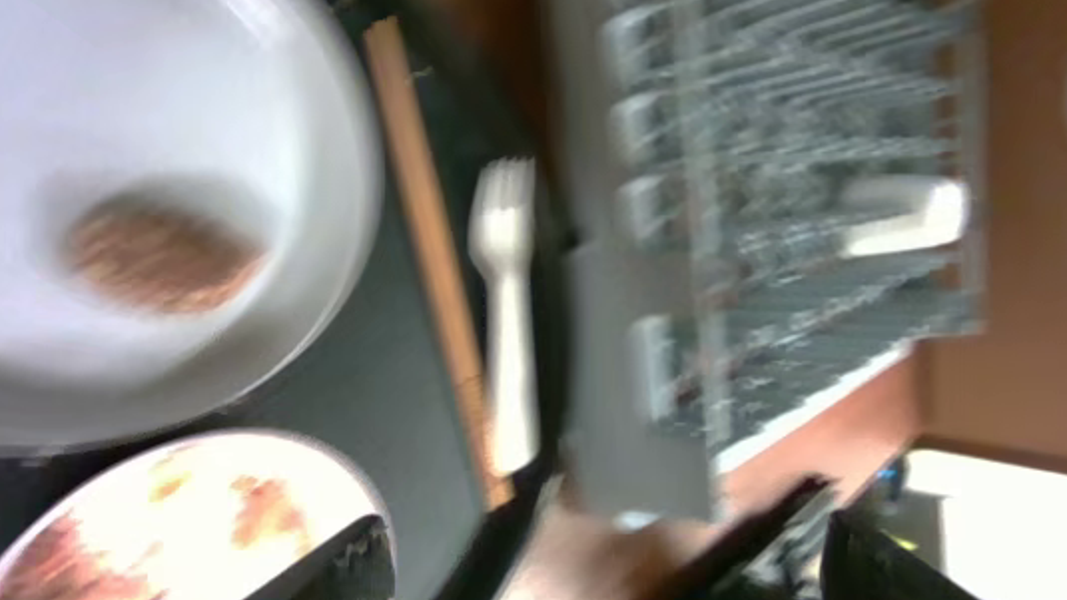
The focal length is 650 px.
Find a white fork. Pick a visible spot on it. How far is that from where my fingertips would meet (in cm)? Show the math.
Where the fingertips would meet: pixel (606, 546), depth: about 9.5 cm
White fork: pixel (501, 220), depth: about 33.3 cm
Ahead = object depth - fingertip depth = 33.3 - 9.5 = 23.8 cm
Right of the fingertips: about -5.6 cm
Down from the fingertips: about -8.4 cm
Total distance = sqrt(ahead^2 + right^2 + down^2) = sqrt(23.8^2 + (-5.6)^2 + (-8.4)^2) = 25.9 cm
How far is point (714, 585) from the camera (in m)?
0.477
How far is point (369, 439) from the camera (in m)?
0.295
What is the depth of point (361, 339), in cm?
29.0
